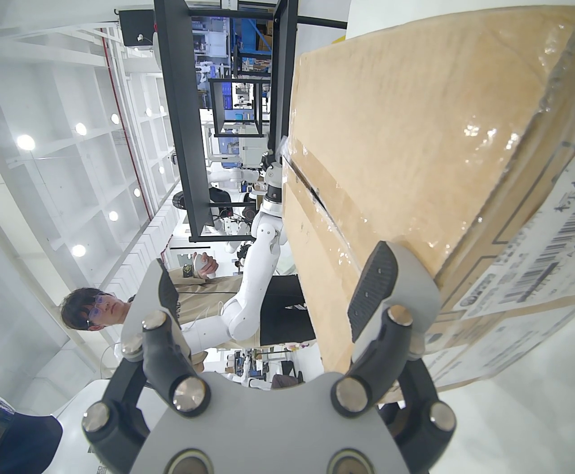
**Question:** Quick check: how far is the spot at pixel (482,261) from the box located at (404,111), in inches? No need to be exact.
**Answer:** 3 in

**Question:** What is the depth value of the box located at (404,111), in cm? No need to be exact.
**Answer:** 9 cm

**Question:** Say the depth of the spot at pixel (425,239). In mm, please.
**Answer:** 83 mm

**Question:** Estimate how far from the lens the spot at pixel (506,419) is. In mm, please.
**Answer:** 178 mm

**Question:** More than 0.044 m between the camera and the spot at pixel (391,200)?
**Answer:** yes

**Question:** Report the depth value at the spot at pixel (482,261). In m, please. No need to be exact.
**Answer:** 0.08 m

